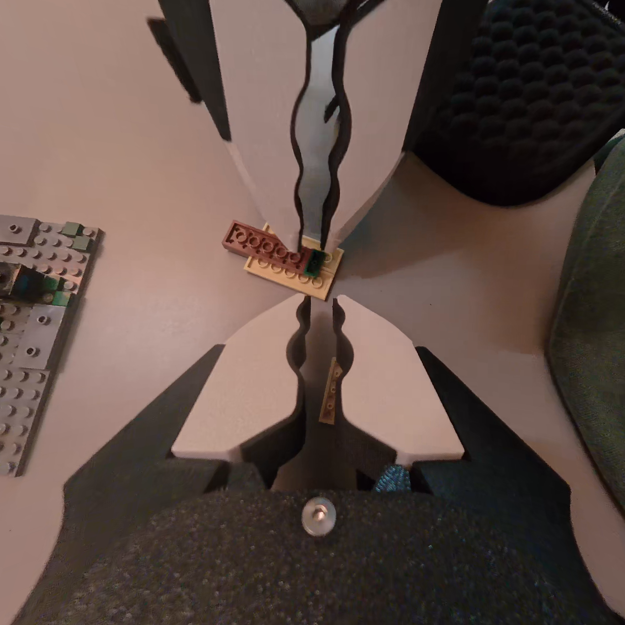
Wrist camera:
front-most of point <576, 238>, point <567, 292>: point <567, 292>
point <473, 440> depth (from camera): 2.5 inches
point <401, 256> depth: 6.6 inches
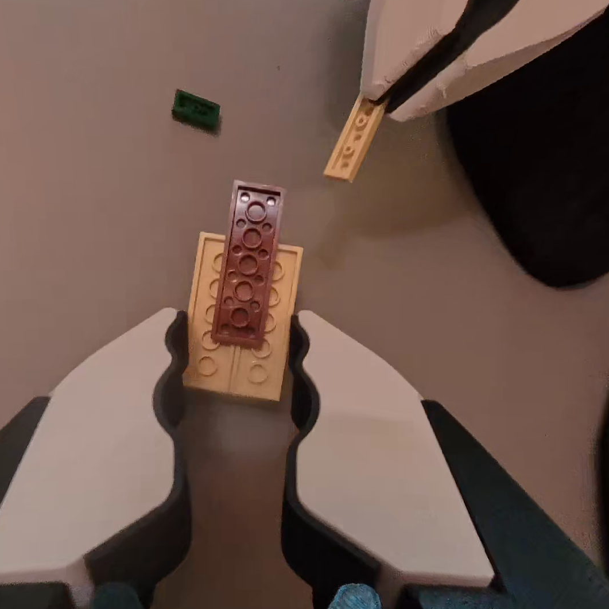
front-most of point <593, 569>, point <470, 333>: point <593, 569>
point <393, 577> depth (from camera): 2.4 inches
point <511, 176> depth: 8.8 inches
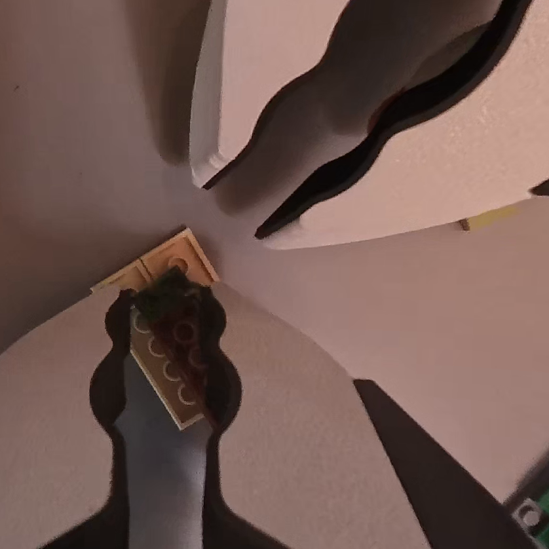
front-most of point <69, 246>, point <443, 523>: point <443, 523>
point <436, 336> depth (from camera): 6.7 inches
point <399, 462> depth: 3.2 inches
